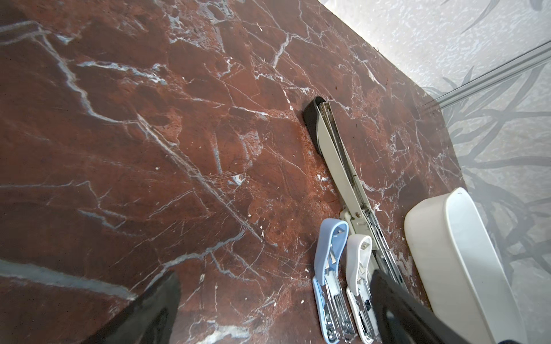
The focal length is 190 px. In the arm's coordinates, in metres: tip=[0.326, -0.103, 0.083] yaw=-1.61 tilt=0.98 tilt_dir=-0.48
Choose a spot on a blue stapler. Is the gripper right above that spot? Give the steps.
Blue stapler: at (328, 268)
Where the gripper would land: (221, 272)
Gap right in the picture: about 0.095 m
Gap up in the picture: about 0.001 m
Picture right, in the arm's axes = (cos(yaw), sin(yaw)) = (cos(-1.61), sin(-1.61)) = (-0.039, -0.999)
Picture up, in the arm's axes = (-sin(yaw), cos(yaw)) = (0.999, -0.039)
Move = gap right * picture right + gap up * picture up = 0.095 * (-0.039, -0.999) + 0.001 * (0.999, -0.039) = (-0.003, -0.095) m
Target = tip + move = (0.326, -0.103) + (-0.003, -0.095) = (0.323, -0.198) m
Length of the move = sqrt((-0.003)^2 + (-0.095)^2) = 0.095 m
Lined up (within 0.02 m)? 0.095 >= 0.02, so no
